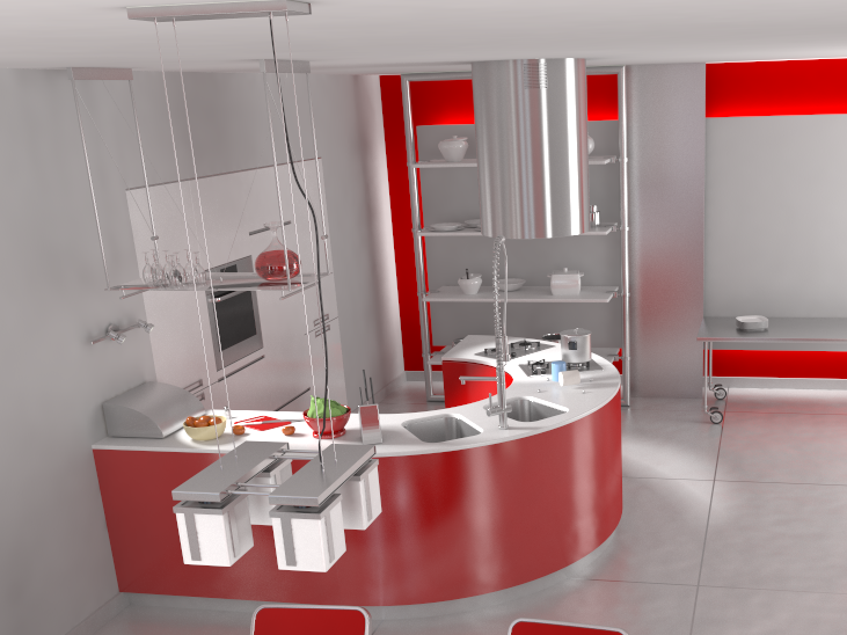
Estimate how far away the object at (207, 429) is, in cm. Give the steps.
Endpoints: (183, 428), (225, 427)
True span ≈ 20.6 cm
Span in the image = √((225 - 183)² + (428 - 427)²) = 42 px
Focal length ≈ 1030 px
Depth = focal length × true span / span in the image = 1030 × 20.6 / 42 = 505.2 cm
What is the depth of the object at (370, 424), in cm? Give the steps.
Endpoints: (368, 404), (372, 444)
True span ≈ 18.9 cm
Span in the image = √((372 - 368)² + (444 - 404)²) = 40 px
Depth = focal length × true span / span in the image = 1030 × 18.9 / 40 = 486.7 cm
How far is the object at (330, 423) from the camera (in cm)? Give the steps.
Endpoints: (303, 416), (350, 414)
True span ≈ 23.0 cm
Span in the image = √((350 - 303)² + (416 - 414)²) = 47 px
Depth = focal length × true span / span in the image = 1030 × 23.0 / 47 = 504.0 cm
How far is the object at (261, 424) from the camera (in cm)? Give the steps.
Endpoints: (233, 429), (291, 421)
True span ≈ 29.7 cm
Span in the image = √((291 - 233)² + (429 - 421)²) = 59 px
Depth = focal length × true span / span in the image = 1030 × 29.7 / 59 = 518.5 cm
